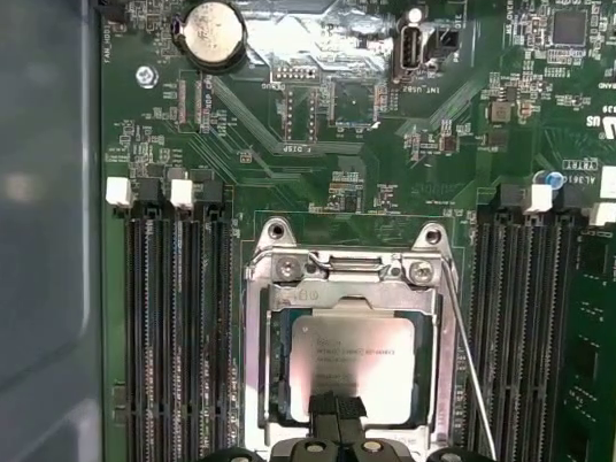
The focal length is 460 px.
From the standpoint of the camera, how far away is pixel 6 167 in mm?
115

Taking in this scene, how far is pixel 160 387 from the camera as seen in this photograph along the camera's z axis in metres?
0.165

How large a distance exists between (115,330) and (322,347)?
7.5 centimetres

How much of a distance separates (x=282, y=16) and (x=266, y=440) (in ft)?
0.489

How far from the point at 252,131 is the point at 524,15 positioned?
0.340 ft

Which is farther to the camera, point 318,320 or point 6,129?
point 318,320

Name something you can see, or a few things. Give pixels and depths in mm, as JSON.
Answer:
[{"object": "socket", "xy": [348, 346], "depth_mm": 159}]

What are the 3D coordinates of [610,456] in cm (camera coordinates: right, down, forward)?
(9.3, 6.9, 13.6)

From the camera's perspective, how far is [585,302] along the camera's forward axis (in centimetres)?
15.1

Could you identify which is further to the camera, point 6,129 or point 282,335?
point 282,335

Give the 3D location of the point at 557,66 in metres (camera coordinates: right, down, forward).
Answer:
(0.088, -0.058, 0.160)

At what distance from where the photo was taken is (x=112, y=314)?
0.164m

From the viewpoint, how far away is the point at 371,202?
6.41 inches

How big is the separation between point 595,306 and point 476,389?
0.050m

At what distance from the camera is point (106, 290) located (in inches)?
6.42

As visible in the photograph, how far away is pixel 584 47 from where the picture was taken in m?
0.159

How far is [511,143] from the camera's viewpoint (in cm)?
16.2
